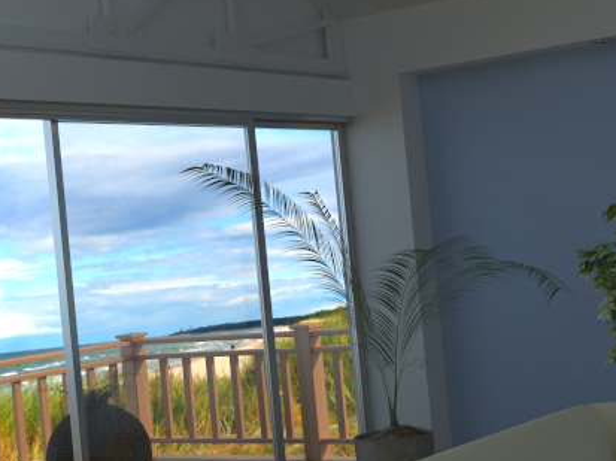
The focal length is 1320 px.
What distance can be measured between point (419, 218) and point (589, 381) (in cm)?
131

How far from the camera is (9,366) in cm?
549

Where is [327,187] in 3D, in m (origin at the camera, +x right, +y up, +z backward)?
(0.11, 0.24, -7.44)

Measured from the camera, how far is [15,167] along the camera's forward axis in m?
5.60

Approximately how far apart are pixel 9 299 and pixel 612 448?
101 inches

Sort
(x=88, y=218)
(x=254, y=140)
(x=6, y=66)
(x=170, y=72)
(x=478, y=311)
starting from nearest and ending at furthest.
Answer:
(x=6, y=66) → (x=88, y=218) → (x=170, y=72) → (x=254, y=140) → (x=478, y=311)

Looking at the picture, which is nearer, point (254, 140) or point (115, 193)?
point (115, 193)

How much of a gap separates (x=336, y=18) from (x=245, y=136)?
1108 millimetres

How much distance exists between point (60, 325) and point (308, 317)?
1.81 m

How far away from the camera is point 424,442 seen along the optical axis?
6.12 m

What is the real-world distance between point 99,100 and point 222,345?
139 cm

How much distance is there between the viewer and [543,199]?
7.06 metres

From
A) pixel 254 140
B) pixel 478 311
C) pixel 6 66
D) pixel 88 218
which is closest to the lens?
pixel 6 66

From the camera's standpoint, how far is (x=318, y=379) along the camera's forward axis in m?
7.22

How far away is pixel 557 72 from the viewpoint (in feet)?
22.9

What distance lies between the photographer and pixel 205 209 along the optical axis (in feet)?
21.4

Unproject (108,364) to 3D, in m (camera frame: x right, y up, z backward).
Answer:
(-0.88, -0.59, -5.93)

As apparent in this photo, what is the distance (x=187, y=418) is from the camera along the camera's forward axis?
20.7ft

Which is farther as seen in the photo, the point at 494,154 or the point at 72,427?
the point at 494,154

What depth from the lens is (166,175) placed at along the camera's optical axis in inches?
249

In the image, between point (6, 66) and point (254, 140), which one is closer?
point (6, 66)

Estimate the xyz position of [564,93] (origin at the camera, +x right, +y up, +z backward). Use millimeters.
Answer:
(1364, 731, -6955)

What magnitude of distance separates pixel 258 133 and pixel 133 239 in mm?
1164
